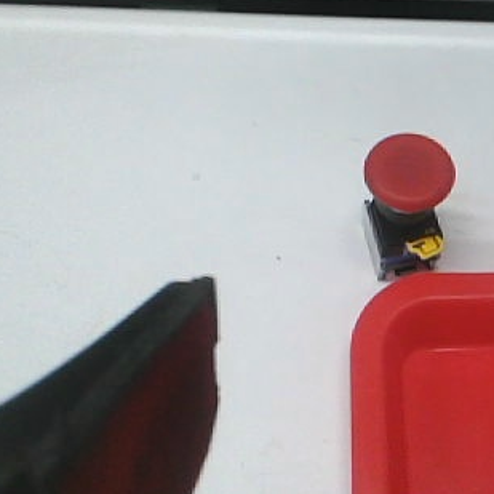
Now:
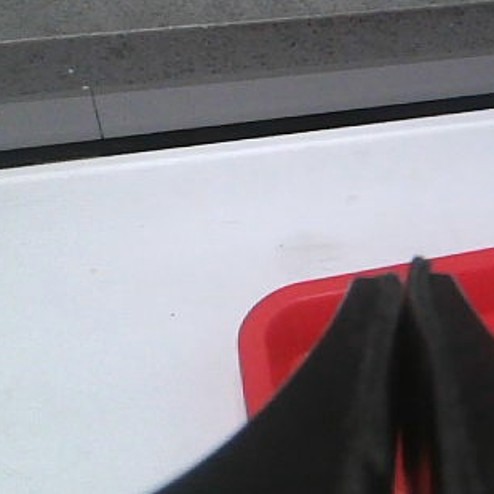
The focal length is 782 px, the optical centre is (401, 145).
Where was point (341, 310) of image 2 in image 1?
on the gripper
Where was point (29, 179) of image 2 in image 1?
[134, 33]
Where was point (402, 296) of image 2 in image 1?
on the gripper
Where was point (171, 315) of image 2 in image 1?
[278, 262]
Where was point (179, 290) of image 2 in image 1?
[290, 227]
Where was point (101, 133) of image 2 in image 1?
out of view
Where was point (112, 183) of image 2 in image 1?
[227, 57]
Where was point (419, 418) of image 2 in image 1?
on the gripper
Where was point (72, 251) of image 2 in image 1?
[176, 147]
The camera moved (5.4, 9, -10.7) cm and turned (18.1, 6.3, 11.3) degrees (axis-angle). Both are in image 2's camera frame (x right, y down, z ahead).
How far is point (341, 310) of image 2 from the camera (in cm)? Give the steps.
Same point in image 1: it moves with the camera, so can't triangulate
Estimated depth ≈ 10.8 cm
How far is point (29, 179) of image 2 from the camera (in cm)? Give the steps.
Same point in image 1: (134, 33)
Lens distortion: small
With the camera's turn undone = (134, 33) rotated by (-18.1, -6.3, -11.3) degrees = (36, 349)
Shift in y = 349 - 179 = 170 px
Pixels from centre = 349 - 145 = 204 px
Depth = (focal length · move down - pixels from centre · move ahead) / shift = (782 · 9 - 204 · (-10.7)) / 170 = (7038 - (-2182.8)) / 170 = 9220.8 / 170 = 54.2 cm
